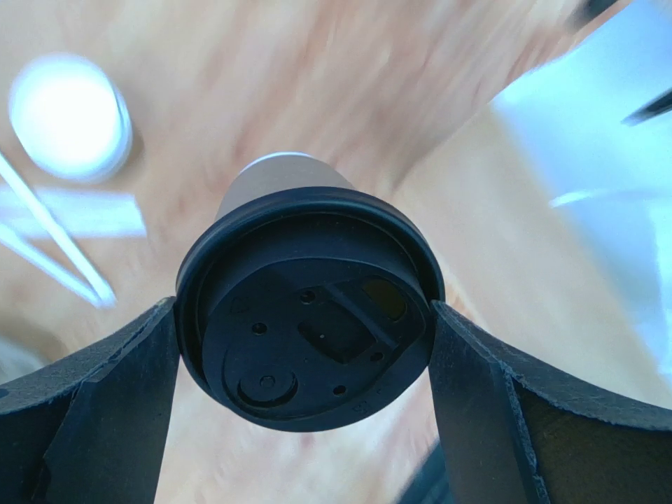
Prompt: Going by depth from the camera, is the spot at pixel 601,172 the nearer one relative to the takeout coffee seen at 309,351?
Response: no

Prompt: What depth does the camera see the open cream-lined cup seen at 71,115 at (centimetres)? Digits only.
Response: 39.8

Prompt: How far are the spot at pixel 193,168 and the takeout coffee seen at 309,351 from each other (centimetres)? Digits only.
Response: 43.4

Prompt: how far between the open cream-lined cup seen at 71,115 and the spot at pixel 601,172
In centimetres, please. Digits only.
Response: 56.7

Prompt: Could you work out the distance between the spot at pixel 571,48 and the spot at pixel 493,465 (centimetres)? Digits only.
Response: 60.8

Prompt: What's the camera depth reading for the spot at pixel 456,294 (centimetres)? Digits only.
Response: 52.3

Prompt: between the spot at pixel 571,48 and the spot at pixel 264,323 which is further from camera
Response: spot at pixel 571,48

